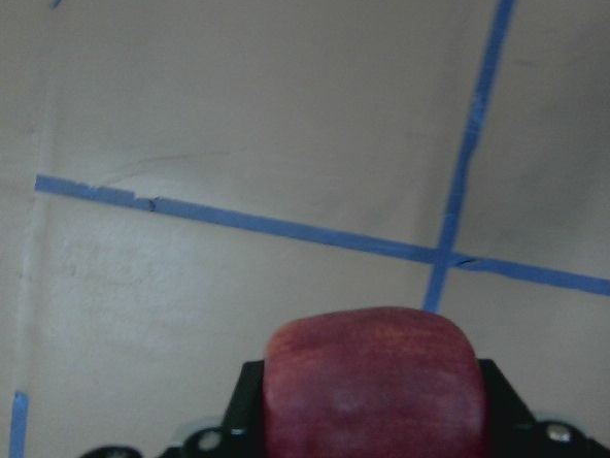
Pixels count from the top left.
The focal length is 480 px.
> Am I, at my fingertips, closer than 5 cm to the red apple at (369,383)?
Yes.
